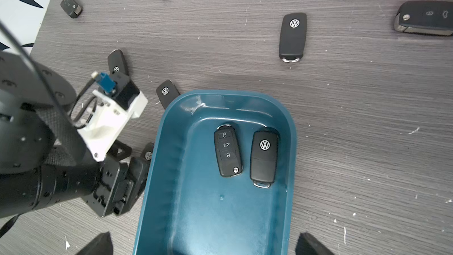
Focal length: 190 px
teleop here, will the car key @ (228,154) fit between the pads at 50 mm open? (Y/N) Y
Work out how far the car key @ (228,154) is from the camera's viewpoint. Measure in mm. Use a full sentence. The car key @ (228,154) sits 260 mm from the camera.
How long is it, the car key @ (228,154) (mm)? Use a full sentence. Physically, the car key @ (228,154) is about 66 mm in length.
